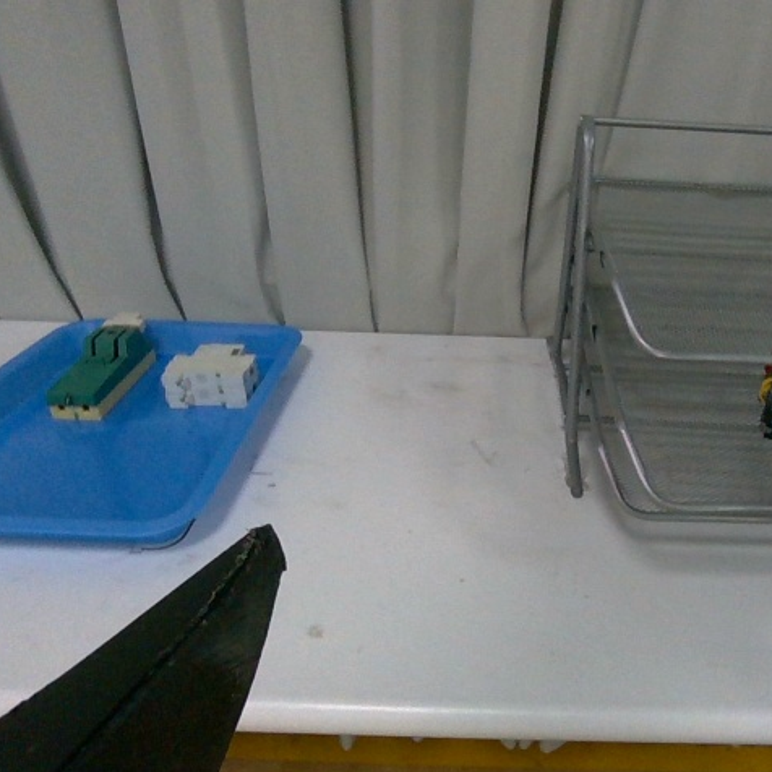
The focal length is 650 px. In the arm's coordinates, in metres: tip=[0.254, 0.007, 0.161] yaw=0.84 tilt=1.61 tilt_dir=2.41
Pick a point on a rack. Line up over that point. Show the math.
Rack: pixel (581, 292)
Where the gripper would land: below the picture
Offset right in the picture ≈ 0.081 m
Offset up in the picture ≈ 0.419 m
Picture right, in the arm's axes = (cos(yaw), sin(yaw)) = (cos(0.84), sin(0.84)) = (0.667, 0.745)
Picture up, in the arm's axes = (-sin(yaw), cos(yaw)) = (-0.745, 0.667)
Move = offset right * picture right + offset up * picture up = 0.081 * (0.667, 0.745) + 0.419 * (-0.745, 0.667) = (-0.258, 0.340) m
Goal = tip + move = (0.254, 0.007) + (-0.258, 0.340) = (-0.004, 0.347) m
Length of the move = sqrt((-0.258)^2 + 0.340^2) = 0.427 m
Already lined up (within 0.02 m)? 0.427 >= 0.02, so no
